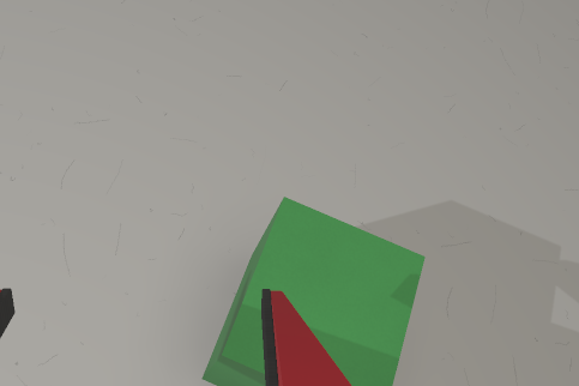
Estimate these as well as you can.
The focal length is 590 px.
How far across, left or right, is the block at [331, 295] from the jaws?
a) 6 centimetres to the left b) 6 centimetres to the right
b
How far from the camera would you say the block at [331, 295] is?
a) 10 centimetres b) 20 centimetres
b
What's the sideways correction so the jaws line up with the spot at [130, 246]?
a) 2 centimetres to the left b) 2 centimetres to the right
a
Sideways distance, fingertips to the spot at [385, 134]?
a) 11 centimetres to the right b) 11 centimetres to the left
a
For this image, determine the depth of the spot at [385, 134].
a) 32 centimetres b) 21 centimetres
a
